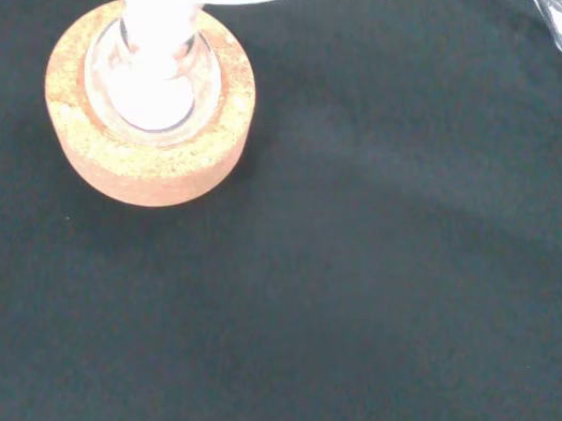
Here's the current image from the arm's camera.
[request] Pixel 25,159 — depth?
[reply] 26.3 centimeters
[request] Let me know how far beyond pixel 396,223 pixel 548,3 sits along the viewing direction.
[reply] 4.4 centimeters
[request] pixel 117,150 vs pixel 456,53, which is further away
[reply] pixel 456,53
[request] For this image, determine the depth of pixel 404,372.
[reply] 26.3 centimeters
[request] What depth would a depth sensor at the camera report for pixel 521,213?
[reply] 29.5 centimeters
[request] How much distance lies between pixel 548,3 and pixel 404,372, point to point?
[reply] 19.5 centimeters
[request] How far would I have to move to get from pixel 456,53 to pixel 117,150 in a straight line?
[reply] 16.9 centimeters
